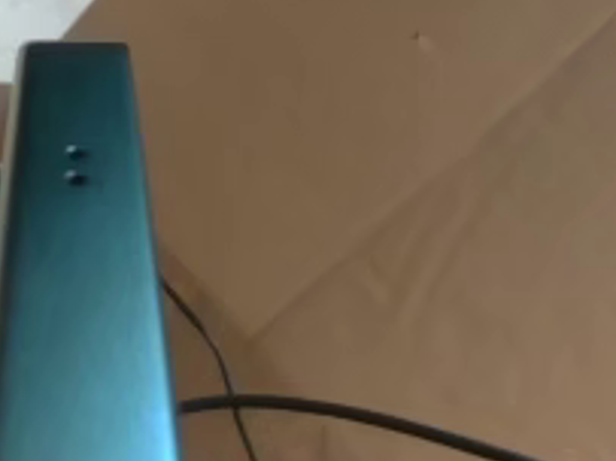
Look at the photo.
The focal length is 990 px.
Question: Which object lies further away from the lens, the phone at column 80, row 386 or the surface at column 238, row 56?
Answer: The surface at column 238, row 56.

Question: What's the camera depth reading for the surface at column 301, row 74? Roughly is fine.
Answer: Approximately 109 centimeters.

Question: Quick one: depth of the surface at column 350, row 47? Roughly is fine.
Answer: Approximately 107 centimeters.

